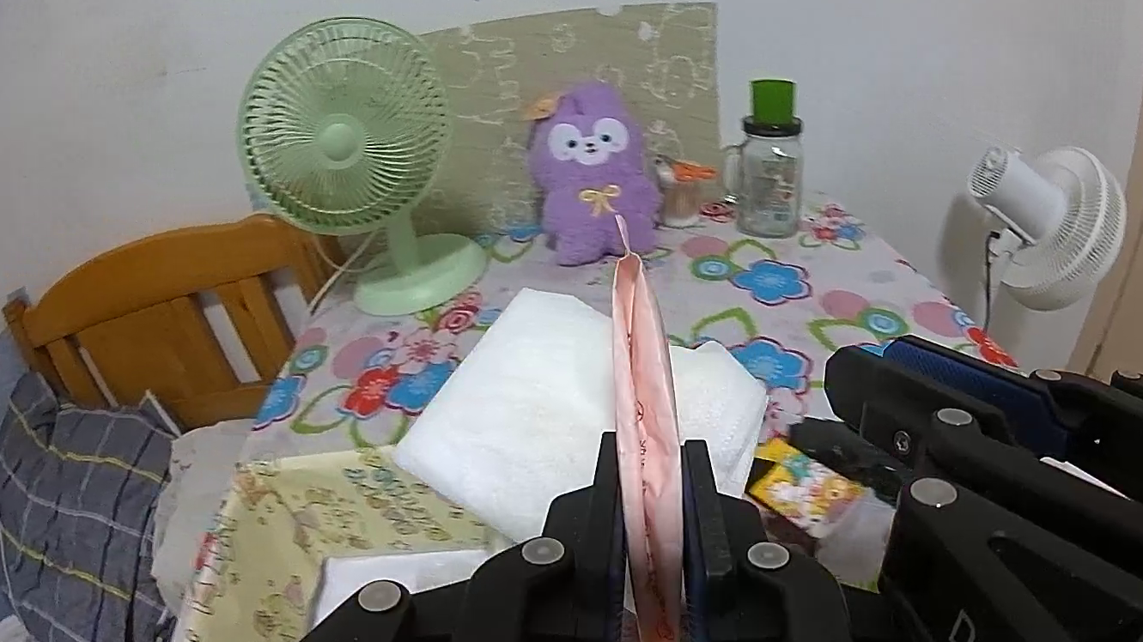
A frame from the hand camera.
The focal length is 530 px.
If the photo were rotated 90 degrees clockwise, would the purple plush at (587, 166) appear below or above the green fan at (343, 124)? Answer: Below
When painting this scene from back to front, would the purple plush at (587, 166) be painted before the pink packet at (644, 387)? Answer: Yes
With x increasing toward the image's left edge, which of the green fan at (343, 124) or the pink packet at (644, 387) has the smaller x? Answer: The pink packet
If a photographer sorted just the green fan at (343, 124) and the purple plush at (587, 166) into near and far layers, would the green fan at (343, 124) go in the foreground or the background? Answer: The foreground
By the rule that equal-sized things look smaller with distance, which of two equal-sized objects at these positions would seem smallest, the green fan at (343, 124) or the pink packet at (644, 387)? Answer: The green fan
